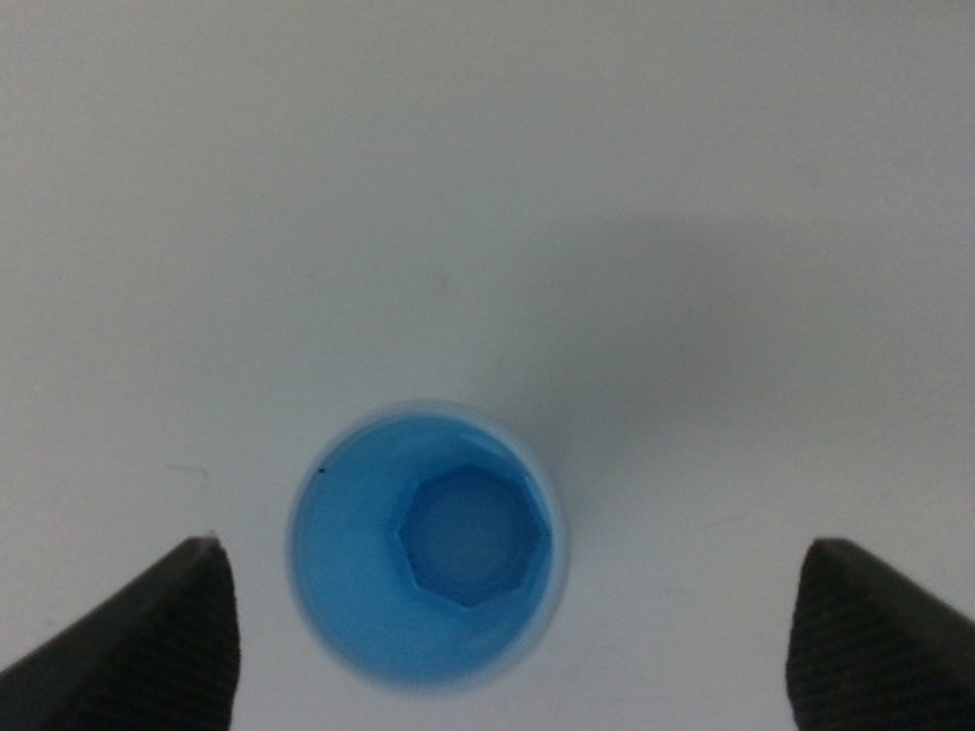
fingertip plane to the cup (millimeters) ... 163
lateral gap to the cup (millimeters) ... left by 17
